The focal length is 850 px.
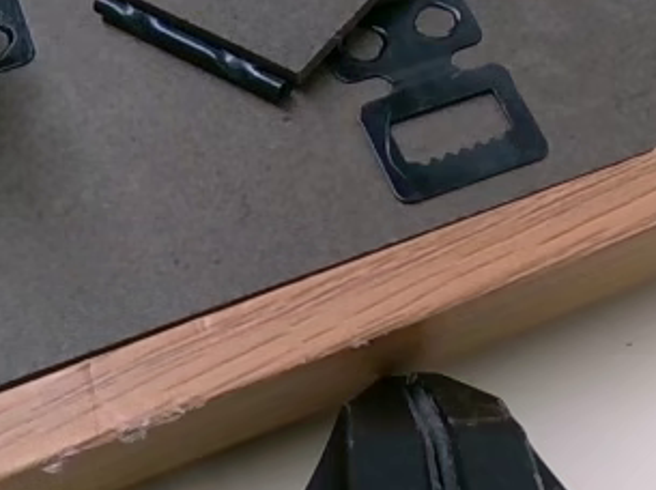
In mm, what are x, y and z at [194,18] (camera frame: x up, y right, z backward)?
(28, -16, -108)

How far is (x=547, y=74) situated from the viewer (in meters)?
0.11

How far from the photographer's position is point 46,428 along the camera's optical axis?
83 mm

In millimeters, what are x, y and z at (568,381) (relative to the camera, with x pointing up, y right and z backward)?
(-18, 32, -112)

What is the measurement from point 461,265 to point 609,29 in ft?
0.14

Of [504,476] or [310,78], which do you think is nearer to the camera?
[504,476]

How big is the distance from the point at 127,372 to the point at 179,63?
42 millimetres

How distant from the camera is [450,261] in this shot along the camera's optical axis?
9.2 cm

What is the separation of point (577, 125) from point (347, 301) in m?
0.04

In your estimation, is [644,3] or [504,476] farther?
[644,3]

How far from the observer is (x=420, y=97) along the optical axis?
0.10 meters

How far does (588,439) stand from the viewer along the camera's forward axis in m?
0.11

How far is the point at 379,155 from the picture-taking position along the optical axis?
0.10 meters

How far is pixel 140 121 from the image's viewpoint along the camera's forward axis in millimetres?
103

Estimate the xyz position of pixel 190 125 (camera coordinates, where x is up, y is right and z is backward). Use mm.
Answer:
(14, -16, -103)

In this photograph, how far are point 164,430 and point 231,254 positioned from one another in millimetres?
21

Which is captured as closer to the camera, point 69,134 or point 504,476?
point 504,476

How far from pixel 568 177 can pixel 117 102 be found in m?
0.06

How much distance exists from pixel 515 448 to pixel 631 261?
0.120ft

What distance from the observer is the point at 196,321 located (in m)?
0.09

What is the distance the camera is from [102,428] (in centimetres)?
8.3
